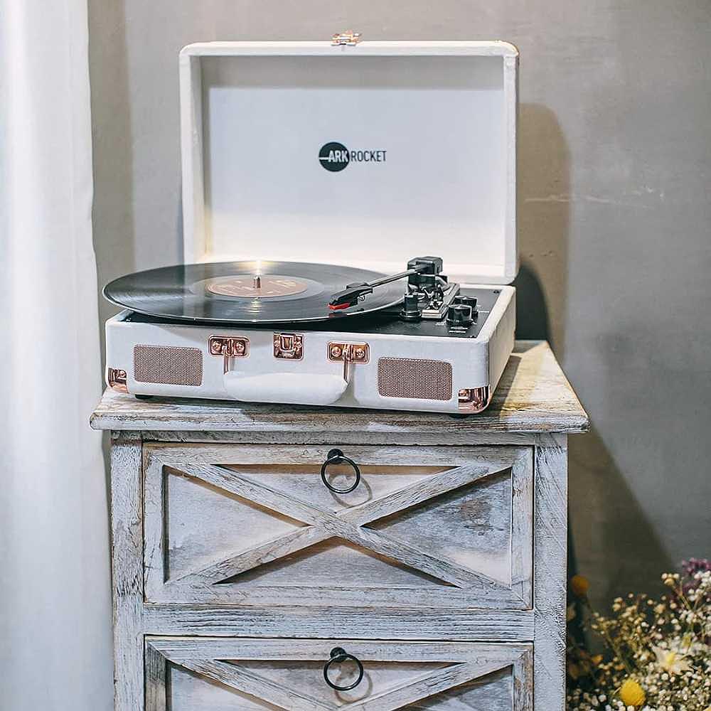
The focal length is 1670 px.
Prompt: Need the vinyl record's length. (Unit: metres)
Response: 0.29 m

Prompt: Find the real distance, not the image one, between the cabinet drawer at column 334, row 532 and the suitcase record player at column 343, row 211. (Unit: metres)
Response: 0.41 m

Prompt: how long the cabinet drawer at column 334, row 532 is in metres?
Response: 0.36 m

